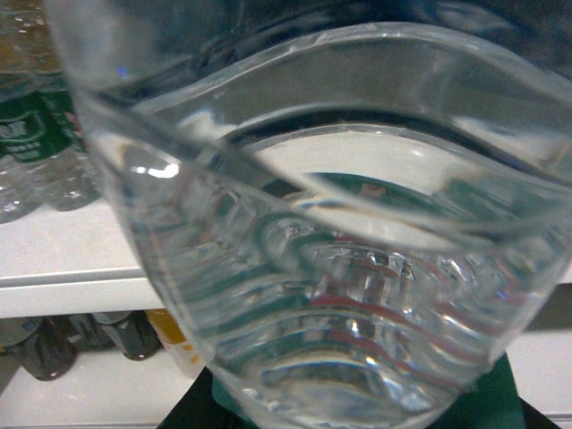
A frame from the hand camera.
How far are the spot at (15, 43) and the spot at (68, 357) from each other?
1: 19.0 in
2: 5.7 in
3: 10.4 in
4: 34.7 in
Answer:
1
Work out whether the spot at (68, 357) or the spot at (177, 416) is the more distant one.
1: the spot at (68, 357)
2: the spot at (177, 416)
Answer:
1
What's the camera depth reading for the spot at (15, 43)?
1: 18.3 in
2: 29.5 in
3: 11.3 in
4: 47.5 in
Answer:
3
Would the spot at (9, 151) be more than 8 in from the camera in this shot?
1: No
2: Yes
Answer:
2
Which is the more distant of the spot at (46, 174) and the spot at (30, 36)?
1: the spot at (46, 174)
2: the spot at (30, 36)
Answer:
1
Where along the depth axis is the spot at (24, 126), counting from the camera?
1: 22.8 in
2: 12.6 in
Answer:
2
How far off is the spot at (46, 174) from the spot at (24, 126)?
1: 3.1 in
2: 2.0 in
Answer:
2
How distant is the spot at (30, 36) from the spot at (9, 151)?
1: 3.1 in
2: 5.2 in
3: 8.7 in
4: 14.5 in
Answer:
2
